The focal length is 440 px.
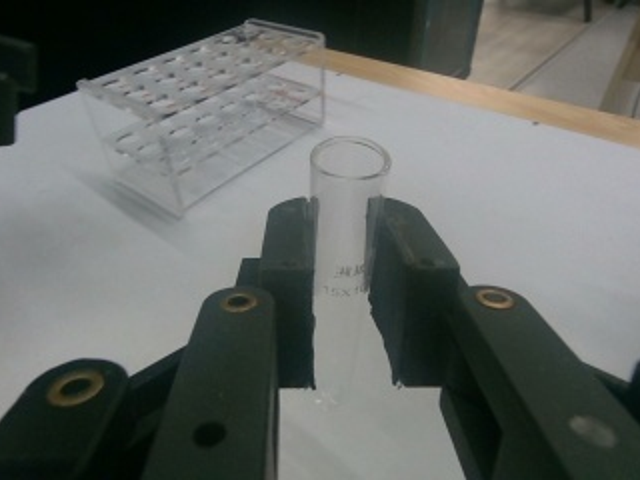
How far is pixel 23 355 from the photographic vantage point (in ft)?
0.67

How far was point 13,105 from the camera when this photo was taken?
0.15m

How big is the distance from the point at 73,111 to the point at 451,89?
382 millimetres

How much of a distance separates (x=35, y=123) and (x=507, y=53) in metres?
2.52

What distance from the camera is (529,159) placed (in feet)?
1.05

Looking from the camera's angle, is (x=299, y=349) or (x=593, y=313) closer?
(x=299, y=349)

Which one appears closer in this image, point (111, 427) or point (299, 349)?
point (111, 427)

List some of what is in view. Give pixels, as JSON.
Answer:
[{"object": "open-topped clear test tube", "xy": [347, 215]}]

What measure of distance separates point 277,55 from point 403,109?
0.443 feet

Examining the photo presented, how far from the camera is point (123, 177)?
307mm

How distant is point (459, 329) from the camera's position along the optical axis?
0.07m

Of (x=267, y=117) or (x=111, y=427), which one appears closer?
(x=111, y=427)

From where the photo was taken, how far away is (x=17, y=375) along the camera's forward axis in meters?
0.20

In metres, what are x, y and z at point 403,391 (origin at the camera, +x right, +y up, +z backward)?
(0.036, -0.065, -0.188)

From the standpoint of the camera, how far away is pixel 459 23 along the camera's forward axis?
5.427ft

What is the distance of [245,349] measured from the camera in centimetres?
6.1

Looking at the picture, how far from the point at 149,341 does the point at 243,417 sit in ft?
0.58

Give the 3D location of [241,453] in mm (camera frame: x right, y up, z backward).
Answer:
(-8, -22, -45)
